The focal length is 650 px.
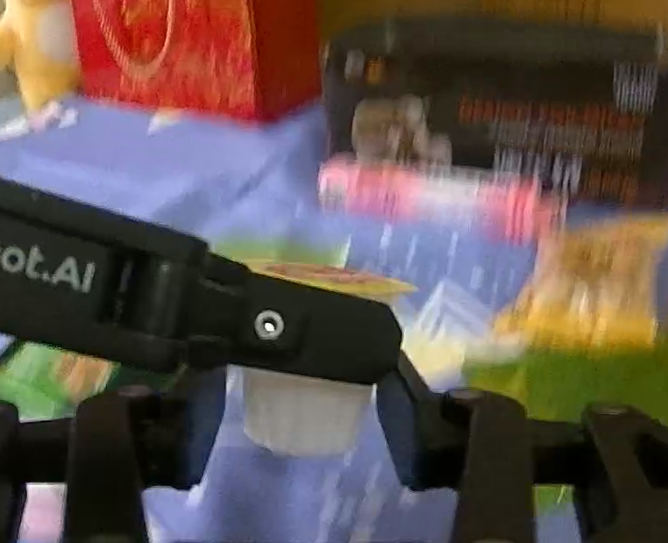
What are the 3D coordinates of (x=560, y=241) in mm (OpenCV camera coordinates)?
(104, -12, 286)

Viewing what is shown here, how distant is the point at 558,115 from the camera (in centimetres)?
32.7

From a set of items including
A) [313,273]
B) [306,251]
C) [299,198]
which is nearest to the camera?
[313,273]

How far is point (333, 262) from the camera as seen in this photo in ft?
1.02

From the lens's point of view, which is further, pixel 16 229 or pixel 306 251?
pixel 306 251

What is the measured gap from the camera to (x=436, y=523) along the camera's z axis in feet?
0.61

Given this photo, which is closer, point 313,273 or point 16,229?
point 16,229

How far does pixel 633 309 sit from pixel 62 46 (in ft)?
1.86

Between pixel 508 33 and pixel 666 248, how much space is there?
8.14 inches

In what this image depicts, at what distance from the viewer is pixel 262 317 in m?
0.11

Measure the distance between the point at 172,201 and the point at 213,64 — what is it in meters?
0.17

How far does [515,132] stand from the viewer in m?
0.34

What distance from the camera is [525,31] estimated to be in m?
0.42

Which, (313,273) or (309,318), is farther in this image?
(313,273)

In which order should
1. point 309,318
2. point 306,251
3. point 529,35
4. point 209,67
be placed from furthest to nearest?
point 209,67
point 529,35
point 306,251
point 309,318

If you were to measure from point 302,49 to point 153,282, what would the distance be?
492 mm

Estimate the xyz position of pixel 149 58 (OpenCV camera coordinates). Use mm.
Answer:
(-159, -183, 526)

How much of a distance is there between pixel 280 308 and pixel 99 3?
1.717ft

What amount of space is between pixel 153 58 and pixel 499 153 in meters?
0.32

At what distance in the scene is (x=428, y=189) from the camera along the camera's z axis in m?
0.34

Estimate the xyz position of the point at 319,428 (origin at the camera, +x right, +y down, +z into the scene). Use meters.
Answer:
(-0.003, 0.036, 0.148)

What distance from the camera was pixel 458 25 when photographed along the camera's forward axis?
1.456 ft

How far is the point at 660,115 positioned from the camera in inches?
11.97
